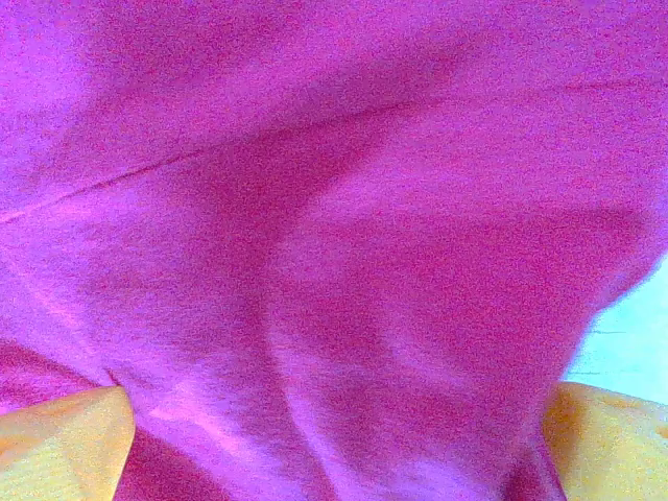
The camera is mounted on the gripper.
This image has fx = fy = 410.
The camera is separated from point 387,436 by 9.7 cm.
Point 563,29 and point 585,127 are 2.0 cm apart.
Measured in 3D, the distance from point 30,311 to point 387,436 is 8.8 cm.
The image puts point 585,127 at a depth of 8.4 cm.
